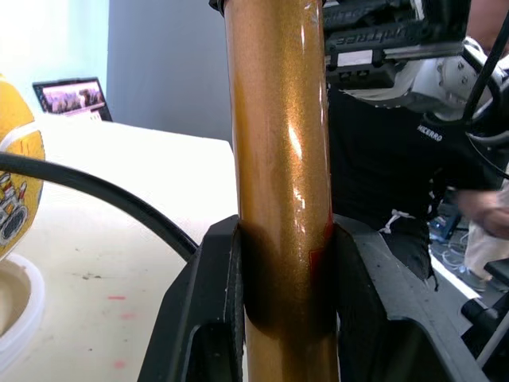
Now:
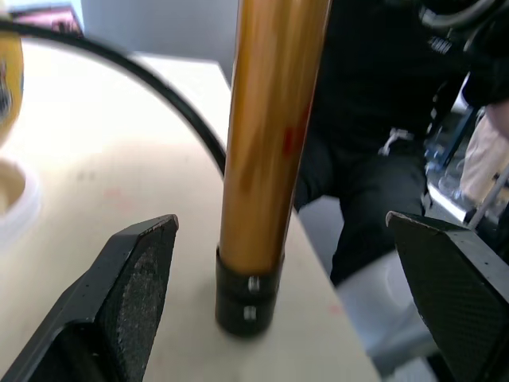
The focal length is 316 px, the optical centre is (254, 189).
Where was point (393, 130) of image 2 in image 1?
[394, 211]
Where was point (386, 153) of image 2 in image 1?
[388, 231]
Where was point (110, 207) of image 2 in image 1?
[113, 316]
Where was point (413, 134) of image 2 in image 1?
[414, 217]
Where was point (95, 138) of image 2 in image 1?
[104, 229]
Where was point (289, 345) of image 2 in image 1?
out of view
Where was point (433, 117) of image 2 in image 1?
[432, 197]
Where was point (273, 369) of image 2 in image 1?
out of view
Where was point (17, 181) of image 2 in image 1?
[24, 285]
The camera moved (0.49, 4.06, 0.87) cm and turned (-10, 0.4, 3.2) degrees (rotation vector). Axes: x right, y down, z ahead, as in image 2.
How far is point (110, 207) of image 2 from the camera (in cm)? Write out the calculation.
In image 1: (113, 316)
Lens distortion: small
Corrected for the turn = (113, 316) rotated by (10, -0.4, -3.2) degrees = (123, 263)
Parallax in y = 263 - 207 = 56 px
Pixels from centre = 263 - 189 = 74 px
Depth = (focal length * move down - pixels from centre * move ahead) / parallax = (316 * 4.06 - 74 * 0.87) / 56 = (1282.96 - 64.38) / 56 = 1218.58 / 56 = 21.8 cm
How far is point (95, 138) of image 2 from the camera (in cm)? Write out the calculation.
In image 1: (104, 229)
Lens distortion: small
Corrected for the turn = (104, 229) rotated by (10, -0.4, -3.2) degrees = (104, 182)
Parallax in y = 182 - 138 = 44 px
Pixels from centre = 182 - 189 = -7 px
Depth = (focal length * move down - pixels from centre * move ahead) / parallax = (316 * 4.06 - (-7) * 0.87) / 44 = (1282.96 - (-6.09)) / 44 = 1289.05 / 44 = 29.3 cm
